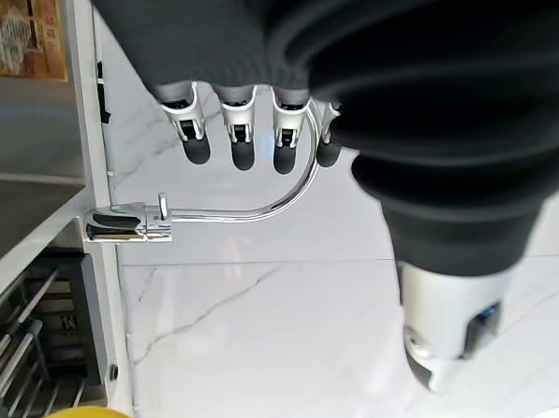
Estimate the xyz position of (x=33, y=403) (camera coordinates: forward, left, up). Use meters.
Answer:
(0.335, 0.296, -0.234)

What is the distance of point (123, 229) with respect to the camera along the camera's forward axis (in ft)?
1.20

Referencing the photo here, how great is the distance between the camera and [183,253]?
1.788 feet

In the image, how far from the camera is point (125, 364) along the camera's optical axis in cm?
57.0

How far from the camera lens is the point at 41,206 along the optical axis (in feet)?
0.94

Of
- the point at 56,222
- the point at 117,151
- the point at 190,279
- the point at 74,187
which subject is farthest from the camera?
the point at 190,279

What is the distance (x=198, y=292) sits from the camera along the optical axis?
1.908 ft

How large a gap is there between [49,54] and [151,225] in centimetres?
20.4

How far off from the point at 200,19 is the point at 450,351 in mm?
102

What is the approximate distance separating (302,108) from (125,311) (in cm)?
57.3

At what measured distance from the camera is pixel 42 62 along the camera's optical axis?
0.32 meters

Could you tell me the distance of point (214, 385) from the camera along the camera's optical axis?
0.68 metres

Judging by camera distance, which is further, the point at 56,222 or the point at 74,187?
the point at 74,187

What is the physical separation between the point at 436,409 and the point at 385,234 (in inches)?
31.36

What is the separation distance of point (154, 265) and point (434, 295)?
54.6cm

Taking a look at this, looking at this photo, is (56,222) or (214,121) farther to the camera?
(214,121)

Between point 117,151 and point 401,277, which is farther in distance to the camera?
point 117,151

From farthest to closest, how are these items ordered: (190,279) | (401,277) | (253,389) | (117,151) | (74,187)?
1. (253,389)
2. (190,279)
3. (117,151)
4. (74,187)
5. (401,277)

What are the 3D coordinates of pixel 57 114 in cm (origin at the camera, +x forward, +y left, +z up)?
(33.7, 24.6, 10.4)

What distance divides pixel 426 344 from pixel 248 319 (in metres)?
0.60

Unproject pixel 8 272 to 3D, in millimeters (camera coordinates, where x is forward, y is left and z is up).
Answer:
(201, 186, -44)

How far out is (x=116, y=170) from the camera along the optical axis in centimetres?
46.3

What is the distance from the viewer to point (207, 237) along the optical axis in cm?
54.7
